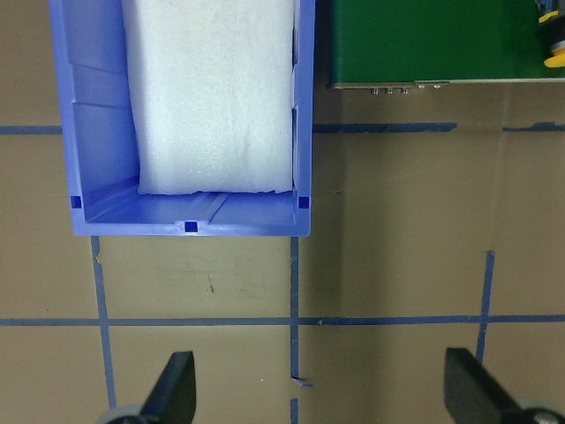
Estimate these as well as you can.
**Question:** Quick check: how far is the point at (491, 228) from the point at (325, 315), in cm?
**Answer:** 22.8 centimetres

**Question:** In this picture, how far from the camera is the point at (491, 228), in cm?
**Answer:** 49.3 centimetres

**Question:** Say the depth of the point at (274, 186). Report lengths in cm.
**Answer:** 44.6 centimetres

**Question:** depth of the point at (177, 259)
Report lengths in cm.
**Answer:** 49.7 centimetres

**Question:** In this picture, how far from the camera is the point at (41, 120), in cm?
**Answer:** 46.0 centimetres

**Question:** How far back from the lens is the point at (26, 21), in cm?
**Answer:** 43.7 centimetres

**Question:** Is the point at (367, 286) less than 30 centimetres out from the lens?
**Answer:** nope

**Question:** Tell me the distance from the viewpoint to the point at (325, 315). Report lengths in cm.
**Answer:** 51.6 centimetres

